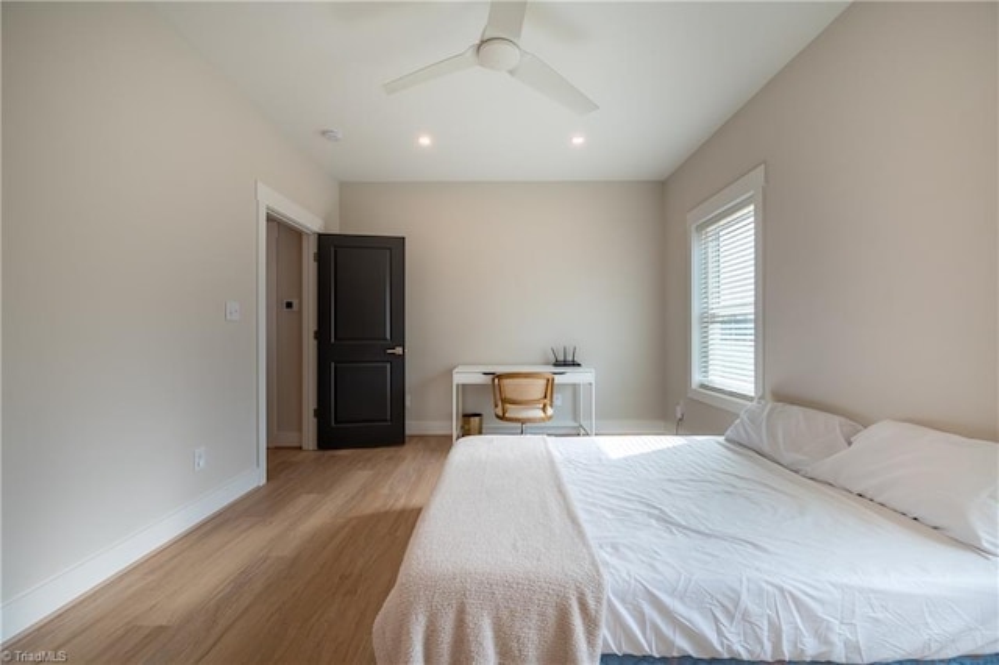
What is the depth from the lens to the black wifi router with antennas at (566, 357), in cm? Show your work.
Opposite edges: (552, 364), (581, 364)
Physical span across the line of sight ~ 29.5 cm
Span in the image = 581 - 552 = 29 px
Focal length ~ 390 px
Depth = focal length * physical span / span in the image = 390 * 29.5 / 29 = 396.7 cm
